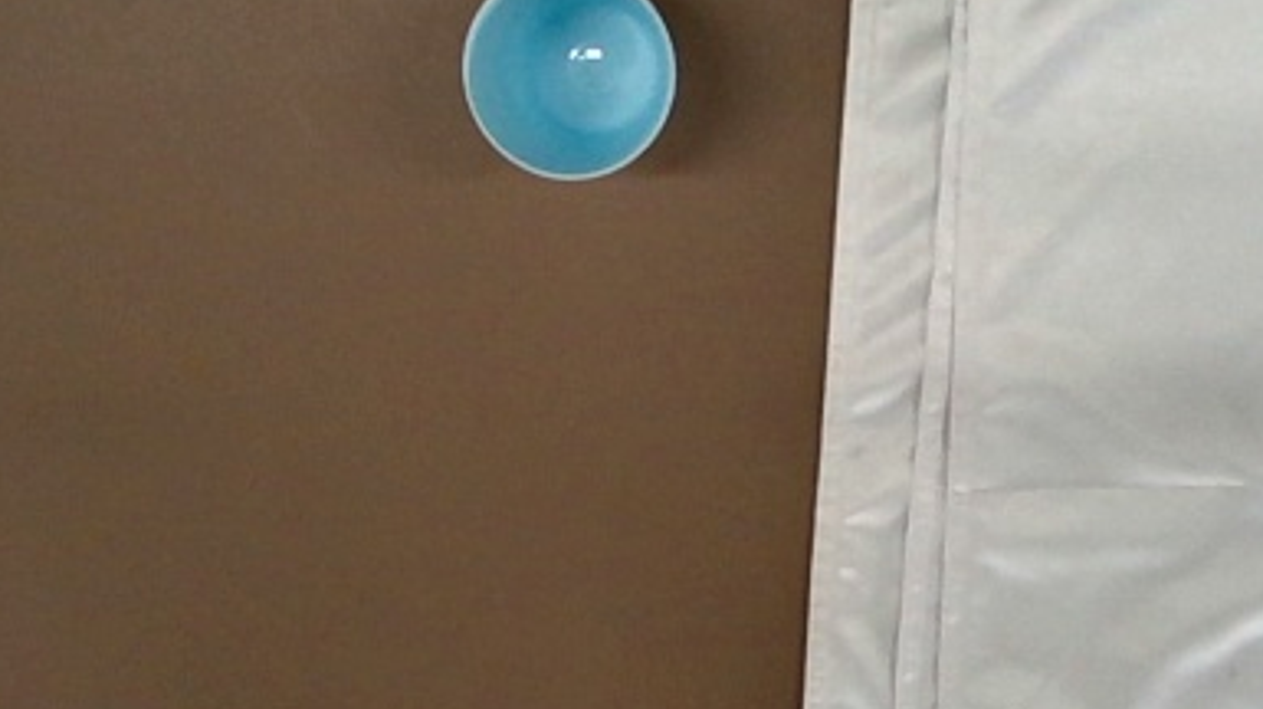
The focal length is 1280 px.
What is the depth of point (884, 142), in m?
0.526
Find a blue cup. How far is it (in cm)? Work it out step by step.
Location: (569, 54)
Edges: (464, 70), (674, 70)
Apparent size = 674 − 464 = 210 px
Actual size ≈ 8.3 cm
Distance from the camera = focal length × actual size ÷ apparent size = 1280 × 8.3 ÷ 210 = 50.6 cm
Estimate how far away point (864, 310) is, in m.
0.543
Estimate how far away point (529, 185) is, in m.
0.540
